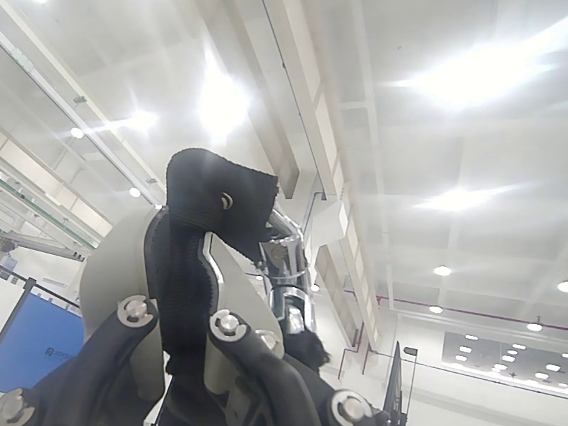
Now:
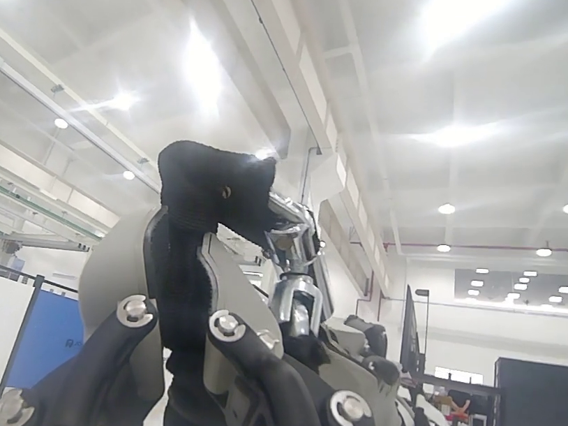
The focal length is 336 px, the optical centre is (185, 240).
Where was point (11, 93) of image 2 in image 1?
[34, 97]
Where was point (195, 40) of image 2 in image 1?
[218, 73]
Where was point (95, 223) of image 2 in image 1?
[94, 234]
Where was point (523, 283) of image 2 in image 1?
[511, 355]
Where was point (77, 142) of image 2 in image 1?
[89, 153]
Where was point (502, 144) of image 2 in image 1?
[503, 215]
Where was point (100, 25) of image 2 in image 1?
[130, 47]
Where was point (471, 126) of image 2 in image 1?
[474, 193]
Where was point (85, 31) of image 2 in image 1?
[115, 50]
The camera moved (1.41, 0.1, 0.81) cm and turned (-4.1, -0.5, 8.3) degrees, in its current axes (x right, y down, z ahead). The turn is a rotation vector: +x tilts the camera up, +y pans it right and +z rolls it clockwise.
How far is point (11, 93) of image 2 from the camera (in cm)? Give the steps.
In image 1: (34, 97)
Lens distortion: small
Without the rotation = (34, 97) rotated by (4.1, 0.5, -8.3) degrees = (12, 93)
Parallax in x = 12 - 11 = 1 px, too small to triangulate
Estimated depth: about 477.1 cm
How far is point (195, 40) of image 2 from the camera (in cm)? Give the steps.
In image 1: (218, 73)
Lens distortion: small
Without the rotation = (218, 73) rotated by (4.1, 0.5, -8.3) degrees = (195, 38)
Parallax in y = 38 - 40 = -2 px, too small to triangulate
Estimated depth: about 414.8 cm
